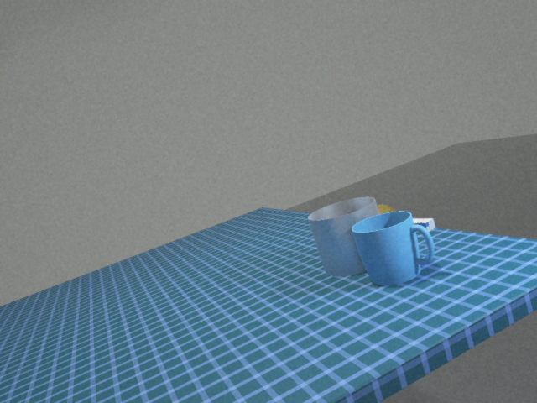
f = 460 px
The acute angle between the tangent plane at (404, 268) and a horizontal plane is 81°.
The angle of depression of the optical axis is 8°.
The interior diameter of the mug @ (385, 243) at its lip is 3.6 in.
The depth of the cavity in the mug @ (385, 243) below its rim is 3.5 in.
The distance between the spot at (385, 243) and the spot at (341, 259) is 5.0 in.
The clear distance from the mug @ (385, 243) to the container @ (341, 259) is 0.5 in.
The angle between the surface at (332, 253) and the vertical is 1°.
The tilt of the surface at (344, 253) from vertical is 1°.
